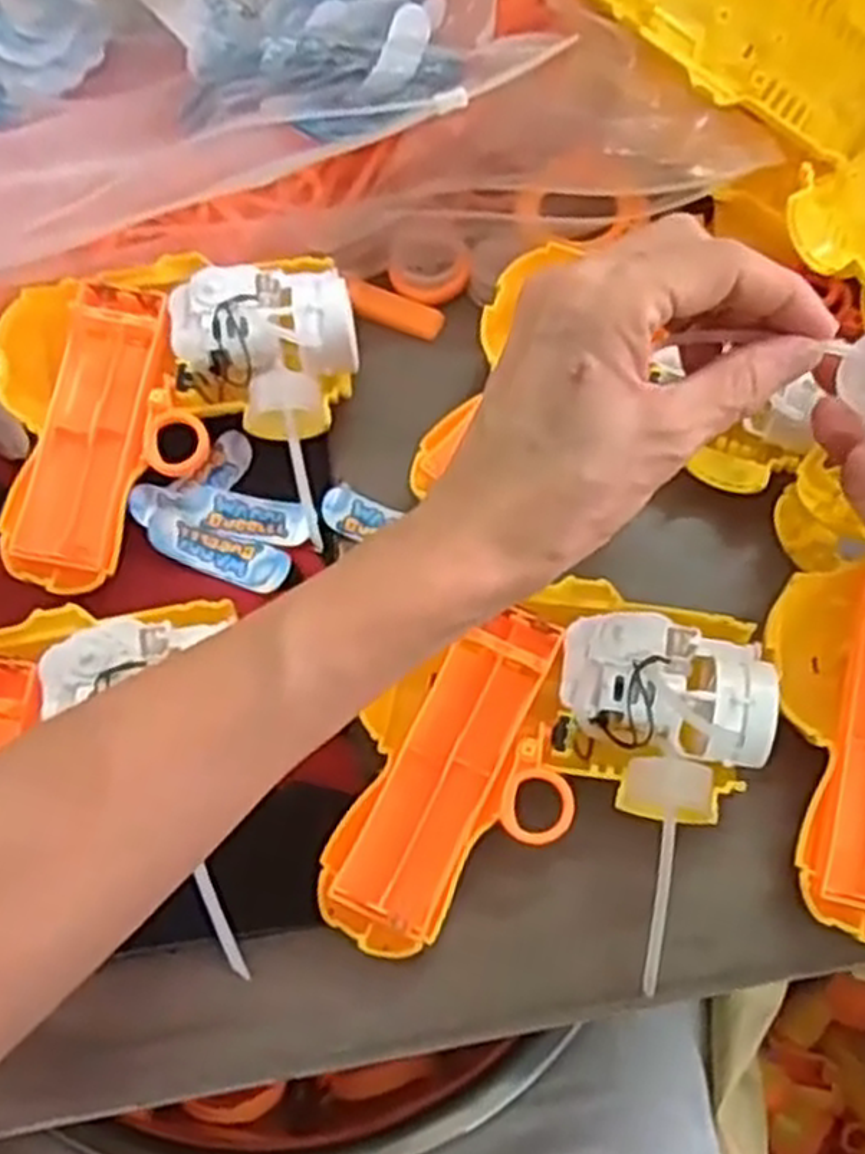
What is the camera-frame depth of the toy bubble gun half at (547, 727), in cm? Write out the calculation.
Opposite edges: (753, 624), (645, 996)
True size parallel to the image plane ≈ 12.6 cm
Apparent size = √((753 − 645)² + (996 − 624)²) = 387 px
Focal length ≈ 1050 px
Depth = focal length × true size / apparent size = 1050 × 12.6 / 387 = 34.2 cm
